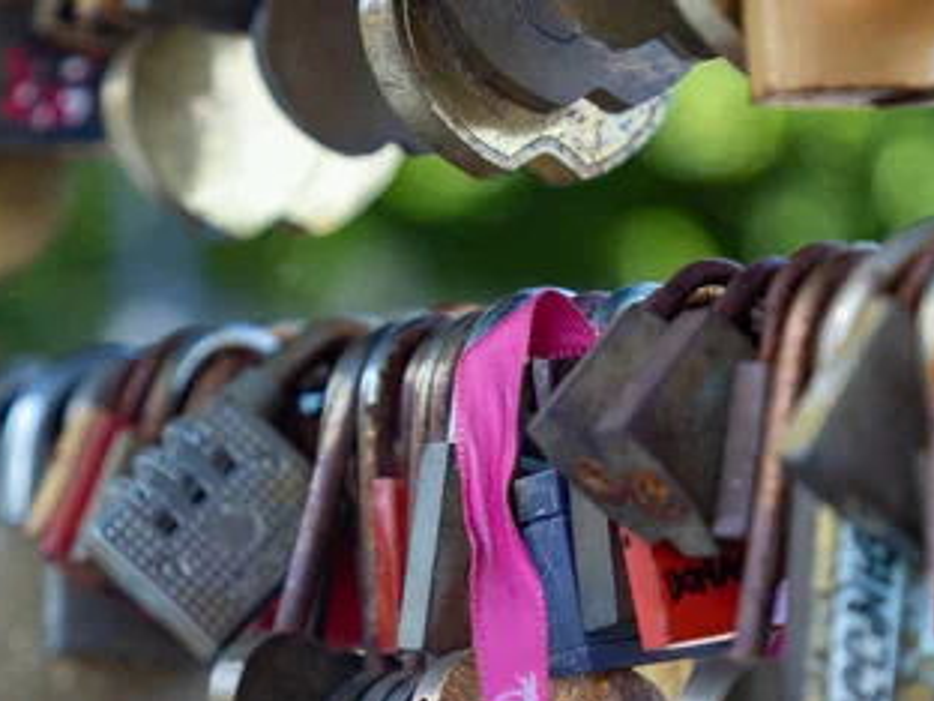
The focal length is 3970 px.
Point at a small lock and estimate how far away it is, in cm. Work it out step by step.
Location: (217, 504)
Edge pixels: (157, 618), (330, 322)
Size in pixels = √((330 - 157)² + (618 - 322)²) = 343 px
True size ≈ 6.8 cm
Distance = focal length · true size / size in pixels = 3970 · 6.8 / 343 = 78.7 cm
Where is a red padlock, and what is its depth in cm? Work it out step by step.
Location: (681, 591)
Edge pixels: (627, 567), (737, 618)
Size in pixels = √((737 - 627)² + (618 - 567)²) = 121 px
True size ≈ 2.1 cm
Distance = focal length · true size / size in pixels = 3970 · 2.1 / 121 = 68.9 cm
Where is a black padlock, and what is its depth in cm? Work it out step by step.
Location: (564, 585)
Edge pixels: (525, 474), (609, 669)
Size in pixels = √((609 - 525)² + (669 - 474)²) = 212 px
True size ≈ 3.8 cm
Distance = focal length · true size / size in pixels = 3970 · 3.8 / 212 = 71.2 cm
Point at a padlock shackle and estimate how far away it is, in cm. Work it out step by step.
Location: (773, 438)
Edge pixels: (740, 660), (824, 253)
Size in pixels = √((824 - 740)² + (660 - 253)²) = 416 px
True size ≈ 6.8 cm
Distance = focal length · true size / size in pixels = 3970 · 6.8 / 416 = 64.9 cm
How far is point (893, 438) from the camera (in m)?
0.62
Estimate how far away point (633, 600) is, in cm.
70.5
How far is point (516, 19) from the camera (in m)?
0.71
